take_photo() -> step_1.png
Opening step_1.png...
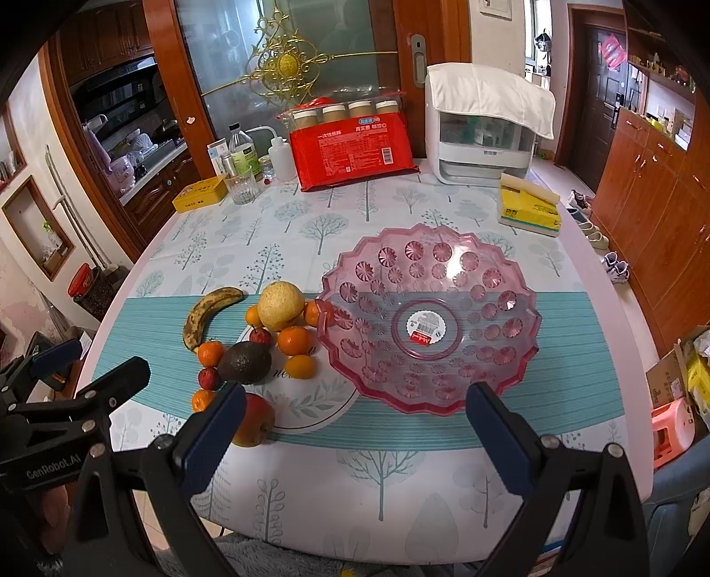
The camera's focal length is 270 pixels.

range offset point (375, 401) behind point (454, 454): 2.1 in.
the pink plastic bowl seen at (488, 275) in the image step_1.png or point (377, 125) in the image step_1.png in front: The pink plastic bowl seen at (488, 275) in the image step_1.png.
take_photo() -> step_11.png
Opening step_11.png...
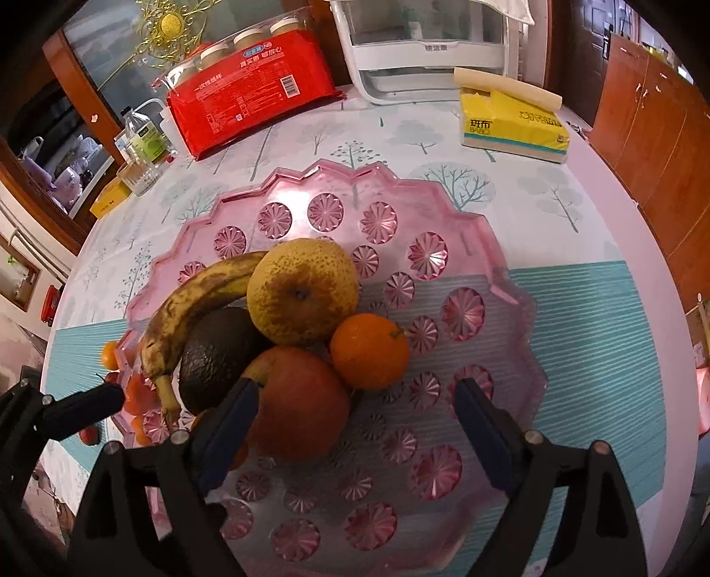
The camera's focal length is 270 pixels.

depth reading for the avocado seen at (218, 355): 5.8 in.
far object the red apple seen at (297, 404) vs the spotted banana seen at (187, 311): The spotted banana.
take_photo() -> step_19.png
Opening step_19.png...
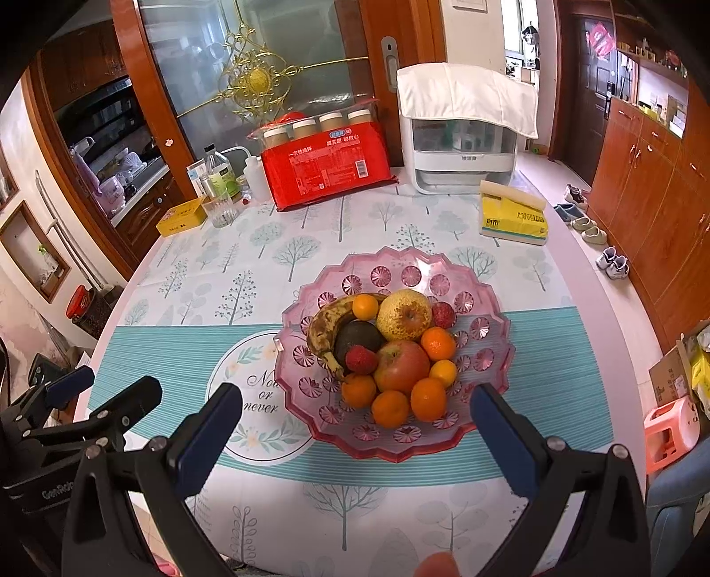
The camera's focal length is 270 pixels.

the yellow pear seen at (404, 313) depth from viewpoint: 12.5 in.
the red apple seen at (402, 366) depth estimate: 11.2 in.
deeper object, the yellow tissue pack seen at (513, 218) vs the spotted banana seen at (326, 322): The yellow tissue pack.
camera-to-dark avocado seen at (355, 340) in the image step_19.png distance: 12.5 in.
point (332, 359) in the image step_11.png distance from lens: 5.7 in.
